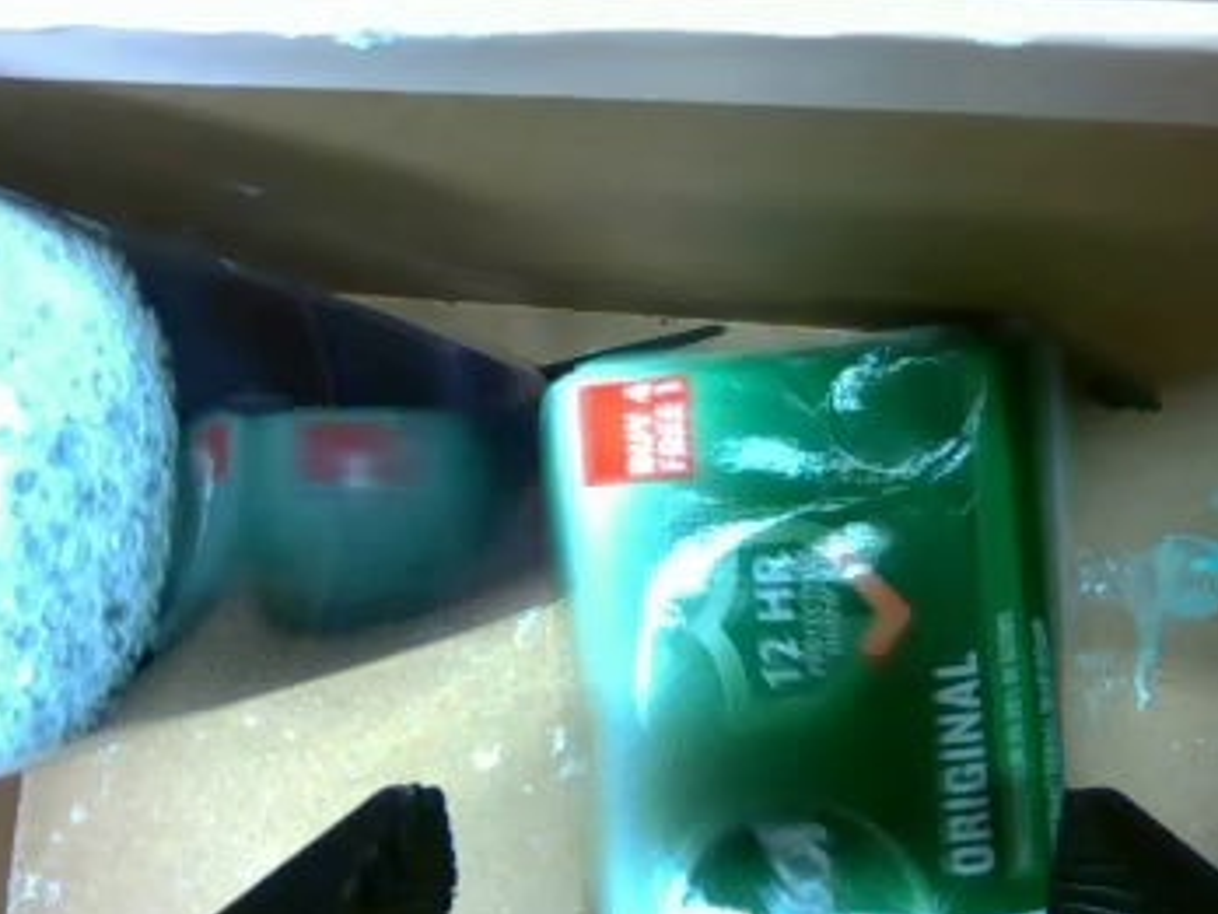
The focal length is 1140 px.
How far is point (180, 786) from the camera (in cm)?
16.9
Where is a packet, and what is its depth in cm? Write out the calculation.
Location: (799, 495)
Endpoints: (592, 709), (1054, 698)
Apparent span = √((1054 - 592)² + (709 - 698)²) = 462 px
Real span ≈ 5.2 cm
Distance = focal length × real span / apparent span = 1140 × 5.2 / 462 = 12.8 cm
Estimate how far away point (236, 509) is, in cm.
9.4
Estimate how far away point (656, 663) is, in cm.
12.8
